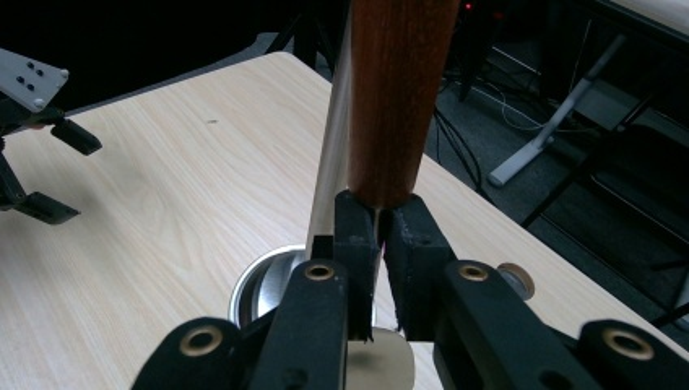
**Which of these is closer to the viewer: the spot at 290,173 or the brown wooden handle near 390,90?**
brown wooden handle near 390,90

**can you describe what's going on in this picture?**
a black gripper is holding something with a brown wooden handle above a light wood-look table. there's a shiny round metal item on the table below, and part of another robot gripper shows at the left. the background is dark, with cables and some furniture legs on the floor.

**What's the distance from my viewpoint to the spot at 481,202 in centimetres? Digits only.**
49.8

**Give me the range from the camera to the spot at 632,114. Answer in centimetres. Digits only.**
85.7

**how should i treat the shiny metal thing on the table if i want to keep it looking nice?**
handle it gently and avoid scraping it with anything hard, since shiny metal can scratch.

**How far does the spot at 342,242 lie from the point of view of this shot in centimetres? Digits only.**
7.7

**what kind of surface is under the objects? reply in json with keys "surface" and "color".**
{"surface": "table with a wood-grain top", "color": "light beige"}

